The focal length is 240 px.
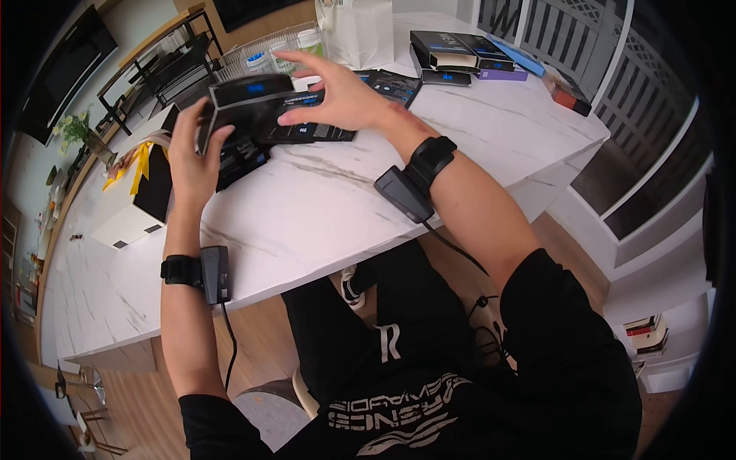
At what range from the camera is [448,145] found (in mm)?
241

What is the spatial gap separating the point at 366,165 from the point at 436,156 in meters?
0.118

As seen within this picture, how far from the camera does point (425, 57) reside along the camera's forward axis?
15.31 inches

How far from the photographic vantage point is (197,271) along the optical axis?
0.234 m

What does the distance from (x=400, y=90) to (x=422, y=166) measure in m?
0.242

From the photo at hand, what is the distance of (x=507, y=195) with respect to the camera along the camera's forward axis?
22.9 centimetres

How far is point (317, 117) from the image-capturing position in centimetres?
25.4

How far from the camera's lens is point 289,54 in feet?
0.718

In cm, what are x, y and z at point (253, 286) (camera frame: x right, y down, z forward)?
(-13.5, 7.3, 26.7)

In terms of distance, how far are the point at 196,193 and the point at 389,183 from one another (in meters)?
0.236

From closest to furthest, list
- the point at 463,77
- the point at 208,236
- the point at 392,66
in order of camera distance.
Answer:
1. the point at 208,236
2. the point at 463,77
3. the point at 392,66

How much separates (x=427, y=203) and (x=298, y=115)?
18.3cm

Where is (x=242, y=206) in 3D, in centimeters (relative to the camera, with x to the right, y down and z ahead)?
(-17.4, -3.1, 31.6)

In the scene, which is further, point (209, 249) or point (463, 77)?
point (463, 77)

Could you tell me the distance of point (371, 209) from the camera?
0.293 metres

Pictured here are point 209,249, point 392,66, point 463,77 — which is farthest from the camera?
point 392,66

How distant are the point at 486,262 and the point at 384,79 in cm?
38.6

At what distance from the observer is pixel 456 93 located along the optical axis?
1.242 feet

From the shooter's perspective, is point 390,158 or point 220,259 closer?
point 220,259

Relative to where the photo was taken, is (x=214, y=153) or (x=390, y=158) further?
(x=390, y=158)

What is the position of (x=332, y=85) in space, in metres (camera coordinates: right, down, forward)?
(-0.033, -0.163, 0.235)

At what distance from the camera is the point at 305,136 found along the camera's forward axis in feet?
1.171

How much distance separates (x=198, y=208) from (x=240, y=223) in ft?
0.229
